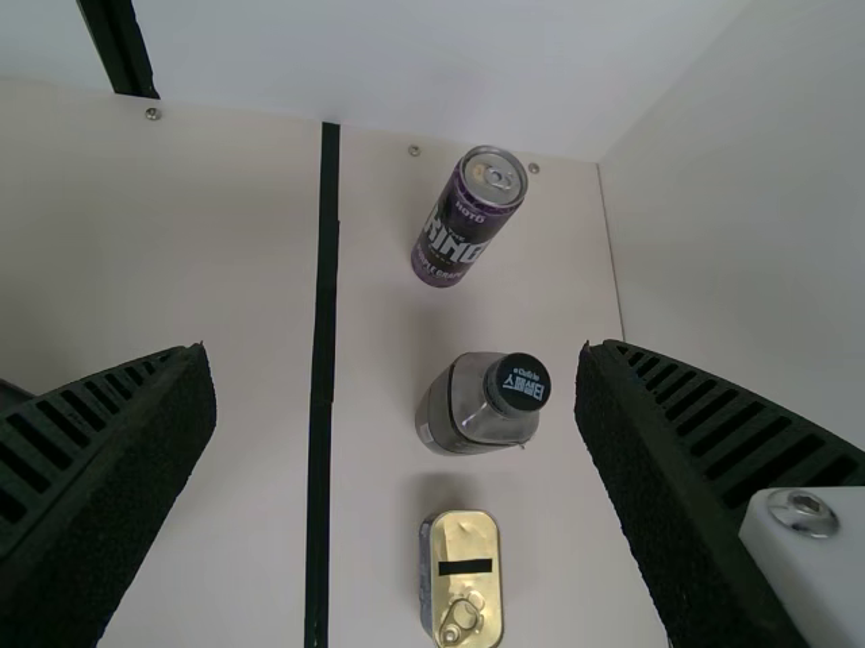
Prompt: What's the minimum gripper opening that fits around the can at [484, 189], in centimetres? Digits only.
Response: 5.4

